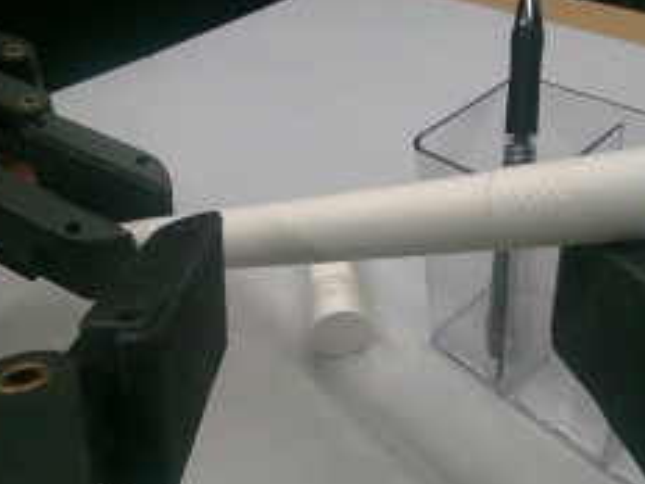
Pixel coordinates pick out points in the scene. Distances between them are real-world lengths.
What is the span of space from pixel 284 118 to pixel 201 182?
8.7cm

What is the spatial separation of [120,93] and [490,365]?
0.398m

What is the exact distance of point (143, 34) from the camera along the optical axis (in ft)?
3.348

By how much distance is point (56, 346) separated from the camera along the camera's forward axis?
29.5cm

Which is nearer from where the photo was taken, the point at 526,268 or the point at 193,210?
the point at 526,268

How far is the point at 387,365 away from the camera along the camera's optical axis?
260 mm

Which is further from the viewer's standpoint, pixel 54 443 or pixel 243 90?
pixel 243 90

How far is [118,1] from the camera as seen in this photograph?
97.0 centimetres

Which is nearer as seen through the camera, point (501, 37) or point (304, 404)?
point (304, 404)

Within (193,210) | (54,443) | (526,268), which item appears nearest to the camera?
(54,443)

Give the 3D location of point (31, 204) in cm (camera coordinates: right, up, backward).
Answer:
(-6.2, 0.8, -12.9)

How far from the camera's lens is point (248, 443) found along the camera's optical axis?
24.1cm

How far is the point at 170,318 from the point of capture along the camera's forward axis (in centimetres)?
7.1

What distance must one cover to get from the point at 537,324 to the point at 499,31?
367mm

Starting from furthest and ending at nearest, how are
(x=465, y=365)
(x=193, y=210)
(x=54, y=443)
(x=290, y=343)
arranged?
(x=193, y=210)
(x=290, y=343)
(x=465, y=365)
(x=54, y=443)

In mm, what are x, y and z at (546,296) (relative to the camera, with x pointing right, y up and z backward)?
(69, -17, -187)

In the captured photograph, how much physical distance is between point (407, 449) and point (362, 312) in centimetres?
5.7

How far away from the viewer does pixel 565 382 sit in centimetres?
20.3

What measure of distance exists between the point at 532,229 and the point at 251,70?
1.458 feet

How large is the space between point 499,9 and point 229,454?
0.496 meters

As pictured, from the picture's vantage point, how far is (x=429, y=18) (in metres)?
0.534

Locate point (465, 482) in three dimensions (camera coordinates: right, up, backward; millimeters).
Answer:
(51, -85, -217)

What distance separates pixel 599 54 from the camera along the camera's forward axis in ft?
1.439
